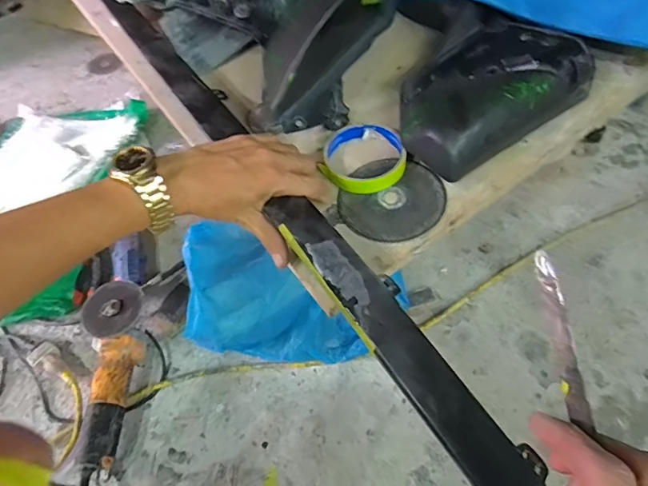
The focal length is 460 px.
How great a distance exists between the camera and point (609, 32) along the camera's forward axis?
0.491 metres

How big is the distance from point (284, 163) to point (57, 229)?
184 mm

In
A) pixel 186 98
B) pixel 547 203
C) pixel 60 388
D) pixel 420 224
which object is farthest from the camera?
pixel 547 203

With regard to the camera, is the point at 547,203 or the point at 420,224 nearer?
the point at 420,224

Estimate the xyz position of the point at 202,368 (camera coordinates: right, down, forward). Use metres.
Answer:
(-0.205, 0.212, 0.777)

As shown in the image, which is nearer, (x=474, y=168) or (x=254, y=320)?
(x=474, y=168)

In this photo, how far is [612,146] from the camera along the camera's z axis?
3.225 feet

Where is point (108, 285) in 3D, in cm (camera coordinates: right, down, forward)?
(-36.1, 7.2, 76.9)

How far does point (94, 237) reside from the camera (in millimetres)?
339

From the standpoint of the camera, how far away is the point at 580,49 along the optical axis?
0.472 meters

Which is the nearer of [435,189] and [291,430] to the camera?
[435,189]

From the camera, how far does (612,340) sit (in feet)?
2.160

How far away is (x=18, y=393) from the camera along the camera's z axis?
0.775m

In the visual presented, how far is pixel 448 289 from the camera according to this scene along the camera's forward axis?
0.817 metres

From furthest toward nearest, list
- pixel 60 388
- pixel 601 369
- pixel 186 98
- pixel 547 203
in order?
pixel 547 203 > pixel 60 388 > pixel 601 369 > pixel 186 98

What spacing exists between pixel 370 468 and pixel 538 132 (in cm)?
50.8

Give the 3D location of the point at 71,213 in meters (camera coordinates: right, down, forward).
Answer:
(-0.182, -0.021, 0.331)

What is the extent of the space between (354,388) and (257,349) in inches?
6.61

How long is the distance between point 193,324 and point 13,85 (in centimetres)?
106.3

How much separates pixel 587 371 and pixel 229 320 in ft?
1.709

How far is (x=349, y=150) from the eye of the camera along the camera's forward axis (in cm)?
49.6

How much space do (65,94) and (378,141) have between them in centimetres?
110.9

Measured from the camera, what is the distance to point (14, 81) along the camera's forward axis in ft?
4.206
